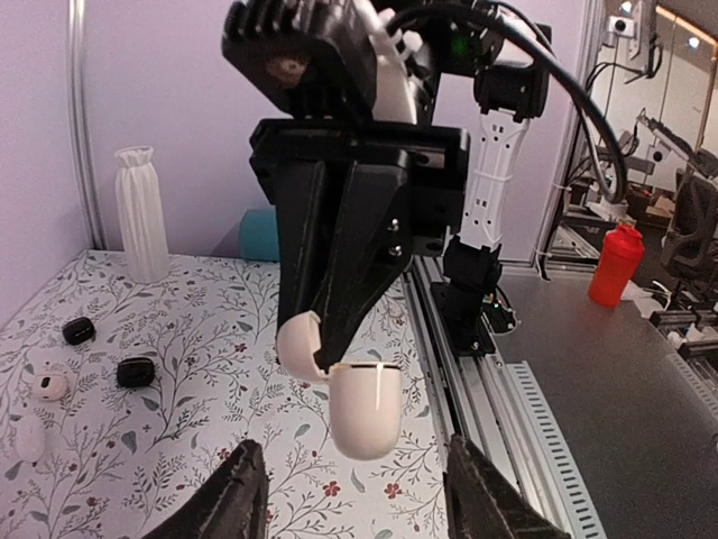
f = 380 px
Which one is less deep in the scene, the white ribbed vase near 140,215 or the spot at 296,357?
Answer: It looks like the spot at 296,357 is nearer.
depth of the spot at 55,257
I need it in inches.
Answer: About 24.4in.
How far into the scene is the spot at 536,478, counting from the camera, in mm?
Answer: About 353mm from the camera.
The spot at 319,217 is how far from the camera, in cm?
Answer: Roughly 14.6cm.
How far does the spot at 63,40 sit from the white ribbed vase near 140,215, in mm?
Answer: It comes to 430mm.
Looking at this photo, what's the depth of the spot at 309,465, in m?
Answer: Depth: 0.368m.
